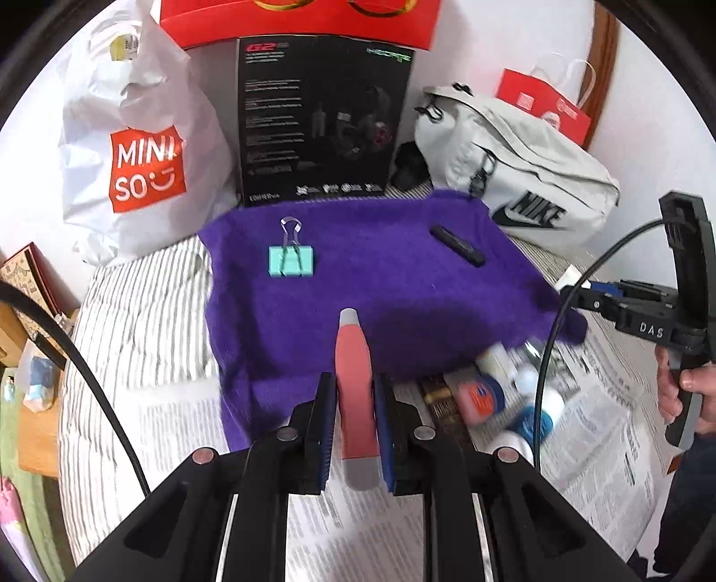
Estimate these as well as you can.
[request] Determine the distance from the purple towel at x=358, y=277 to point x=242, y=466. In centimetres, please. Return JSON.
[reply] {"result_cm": 21.9}
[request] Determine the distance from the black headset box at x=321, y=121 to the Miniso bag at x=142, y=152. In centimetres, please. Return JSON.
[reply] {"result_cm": 20.7}
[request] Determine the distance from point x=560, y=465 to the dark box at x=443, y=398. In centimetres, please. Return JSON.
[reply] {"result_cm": 13.7}
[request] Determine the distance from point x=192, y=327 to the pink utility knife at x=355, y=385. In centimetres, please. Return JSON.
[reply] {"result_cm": 17.7}
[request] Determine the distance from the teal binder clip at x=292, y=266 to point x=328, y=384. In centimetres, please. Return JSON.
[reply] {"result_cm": 17.0}
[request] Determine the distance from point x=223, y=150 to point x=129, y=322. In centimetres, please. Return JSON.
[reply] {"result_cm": 21.4}
